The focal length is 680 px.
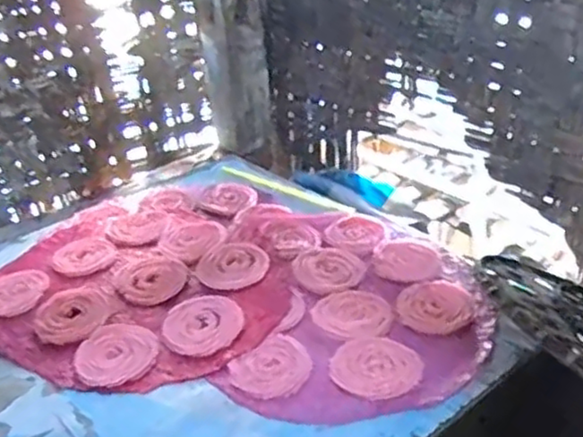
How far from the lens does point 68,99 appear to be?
1.221 m

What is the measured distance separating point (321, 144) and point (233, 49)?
244 millimetres

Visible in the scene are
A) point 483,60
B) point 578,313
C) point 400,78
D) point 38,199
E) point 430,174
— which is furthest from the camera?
point 430,174

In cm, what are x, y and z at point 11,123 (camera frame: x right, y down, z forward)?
(-49.6, -16.9, 118.4)

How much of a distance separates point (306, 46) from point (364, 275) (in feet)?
1.925

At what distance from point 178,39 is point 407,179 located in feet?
1.683

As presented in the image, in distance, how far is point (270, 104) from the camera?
1329mm

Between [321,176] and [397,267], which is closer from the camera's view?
[397,267]

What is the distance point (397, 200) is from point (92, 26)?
624mm

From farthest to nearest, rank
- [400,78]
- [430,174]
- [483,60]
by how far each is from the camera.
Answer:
1. [430,174]
2. [400,78]
3. [483,60]

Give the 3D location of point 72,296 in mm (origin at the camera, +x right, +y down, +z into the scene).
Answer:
(-253, 91, 776)

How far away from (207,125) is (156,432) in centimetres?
85.7

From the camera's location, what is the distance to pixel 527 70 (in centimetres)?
91.5

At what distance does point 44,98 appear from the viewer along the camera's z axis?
1206mm

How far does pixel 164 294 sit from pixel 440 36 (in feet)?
1.838

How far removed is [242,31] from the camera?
48.84 inches

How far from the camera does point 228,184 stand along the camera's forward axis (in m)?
1.020

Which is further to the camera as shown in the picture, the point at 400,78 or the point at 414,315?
the point at 400,78

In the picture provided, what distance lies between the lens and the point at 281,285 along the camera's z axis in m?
0.776

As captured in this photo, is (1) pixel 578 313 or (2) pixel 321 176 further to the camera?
(2) pixel 321 176

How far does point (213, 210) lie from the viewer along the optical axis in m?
0.955

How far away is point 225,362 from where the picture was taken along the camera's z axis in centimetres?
67.5

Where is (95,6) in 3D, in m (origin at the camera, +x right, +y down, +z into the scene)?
(-0.342, -0.369, 1.171)
